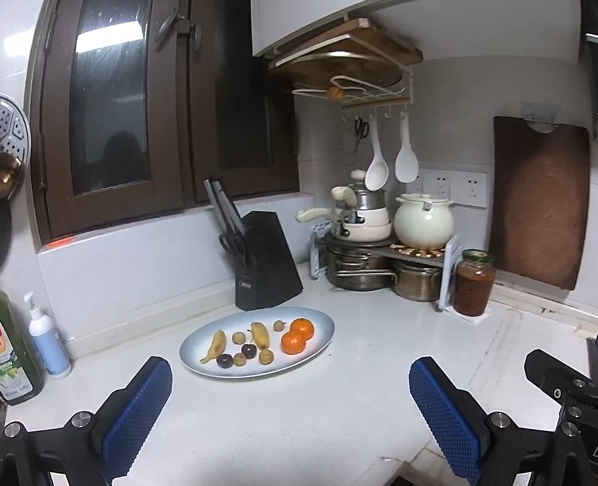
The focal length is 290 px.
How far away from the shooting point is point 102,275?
515mm

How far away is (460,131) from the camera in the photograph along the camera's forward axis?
65.3 cm

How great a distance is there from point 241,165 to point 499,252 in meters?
0.74

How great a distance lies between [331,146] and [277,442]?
0.83 meters

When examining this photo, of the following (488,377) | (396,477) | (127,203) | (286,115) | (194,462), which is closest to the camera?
(396,477)

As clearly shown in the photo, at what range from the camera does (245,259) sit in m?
0.64

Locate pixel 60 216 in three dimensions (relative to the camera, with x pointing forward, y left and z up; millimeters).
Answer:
(476, 522, 78)

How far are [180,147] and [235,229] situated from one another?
270 mm

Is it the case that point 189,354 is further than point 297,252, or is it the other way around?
point 297,252

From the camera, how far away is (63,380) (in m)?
0.39

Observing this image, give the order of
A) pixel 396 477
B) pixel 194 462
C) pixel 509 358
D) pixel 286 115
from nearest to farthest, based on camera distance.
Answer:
1. pixel 396 477
2. pixel 194 462
3. pixel 509 358
4. pixel 286 115

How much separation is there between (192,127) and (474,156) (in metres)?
0.74

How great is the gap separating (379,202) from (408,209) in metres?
0.10

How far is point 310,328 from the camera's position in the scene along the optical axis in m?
0.55

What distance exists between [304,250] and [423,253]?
380 mm

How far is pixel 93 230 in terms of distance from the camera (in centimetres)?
52.9

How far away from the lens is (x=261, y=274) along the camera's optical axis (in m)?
0.66

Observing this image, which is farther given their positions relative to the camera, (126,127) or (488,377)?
(126,127)

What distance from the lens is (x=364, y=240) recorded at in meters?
0.75

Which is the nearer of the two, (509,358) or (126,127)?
(509,358)

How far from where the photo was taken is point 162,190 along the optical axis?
609mm

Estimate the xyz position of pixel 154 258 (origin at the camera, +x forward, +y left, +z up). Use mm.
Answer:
(595, 327, -28)

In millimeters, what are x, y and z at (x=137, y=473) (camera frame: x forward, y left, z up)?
(235, 206, -286)
